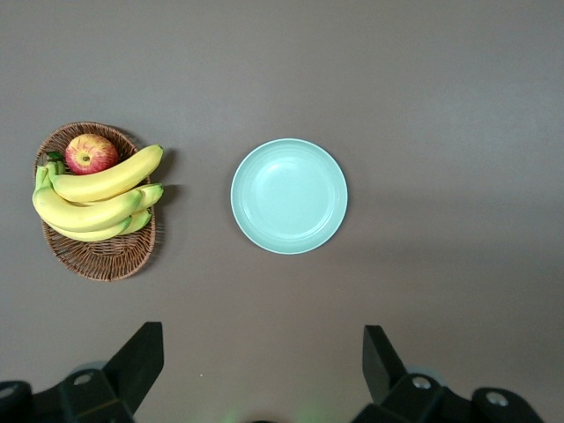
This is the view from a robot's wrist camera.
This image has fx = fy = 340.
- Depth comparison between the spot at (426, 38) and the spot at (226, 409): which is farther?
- Probably the spot at (226, 409).
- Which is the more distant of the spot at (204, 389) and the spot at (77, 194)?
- The spot at (204, 389) is farther.
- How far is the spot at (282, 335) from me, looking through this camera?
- Approximately 657 mm.
